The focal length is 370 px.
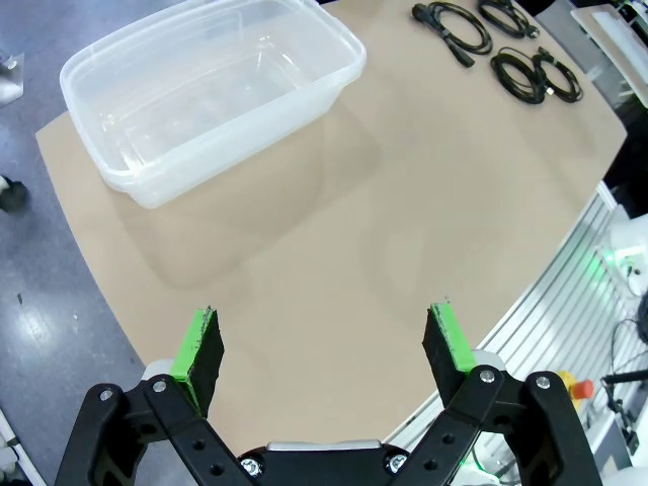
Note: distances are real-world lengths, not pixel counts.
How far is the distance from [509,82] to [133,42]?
2.166 ft

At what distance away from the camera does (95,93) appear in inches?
14.62

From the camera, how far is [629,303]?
73.8 cm

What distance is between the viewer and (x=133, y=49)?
36.7 centimetres

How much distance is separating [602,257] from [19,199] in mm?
2029

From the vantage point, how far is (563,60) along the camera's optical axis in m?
0.753

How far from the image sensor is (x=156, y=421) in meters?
0.094

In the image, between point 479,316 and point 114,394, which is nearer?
point 114,394

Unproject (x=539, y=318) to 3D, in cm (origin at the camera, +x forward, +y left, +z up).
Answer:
(65.6, -44.5, -14.3)

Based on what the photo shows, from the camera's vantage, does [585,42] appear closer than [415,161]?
No

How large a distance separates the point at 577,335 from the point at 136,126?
3.036 ft

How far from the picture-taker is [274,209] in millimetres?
437

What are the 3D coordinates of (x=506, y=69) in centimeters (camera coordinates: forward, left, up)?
(64.8, -39.1, 38.3)

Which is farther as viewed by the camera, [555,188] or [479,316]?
[555,188]

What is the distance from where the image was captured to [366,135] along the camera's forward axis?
501mm

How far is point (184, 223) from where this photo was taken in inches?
16.05

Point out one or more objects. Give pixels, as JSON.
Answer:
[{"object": "clear plastic tub", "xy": [234, 133]}]

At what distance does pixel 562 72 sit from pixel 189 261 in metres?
0.956
